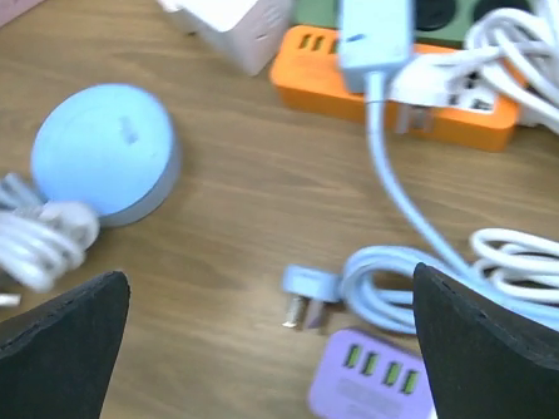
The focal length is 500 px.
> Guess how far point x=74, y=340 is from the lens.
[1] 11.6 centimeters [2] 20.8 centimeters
1
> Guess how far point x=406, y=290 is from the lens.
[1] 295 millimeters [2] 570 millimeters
1
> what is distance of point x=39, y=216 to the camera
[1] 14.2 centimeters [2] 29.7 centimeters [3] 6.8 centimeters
2
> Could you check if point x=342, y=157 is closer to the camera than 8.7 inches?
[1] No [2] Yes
1
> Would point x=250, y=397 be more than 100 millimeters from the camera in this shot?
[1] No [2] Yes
2
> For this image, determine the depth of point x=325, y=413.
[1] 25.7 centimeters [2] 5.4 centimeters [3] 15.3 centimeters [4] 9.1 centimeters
1
